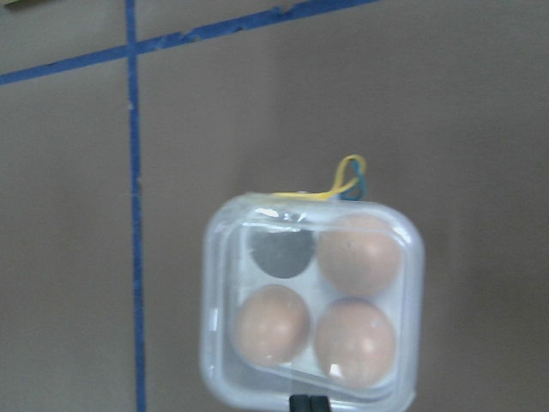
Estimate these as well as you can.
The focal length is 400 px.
The distance between the lens and the spot at (18,126) is 374 millimeters.
As the crow flies, the spot at (452,361) to the spot at (496,330) is 30 millimeters.
Between the spot at (205,170) and the spot at (496,330), the nearer to the camera turns out to be the spot at (496,330).
Looking through the camera, the spot at (153,298) is about 313 millimeters away.
The segment joining the spot at (18,126) and the spot at (424,198) has a length of 366 millimeters.
Going straight from the spot at (153,298) to the spot at (389,23) covers 257 millimeters.
The z-distance from the camera to the spot at (452,361) is 227 millimeters.
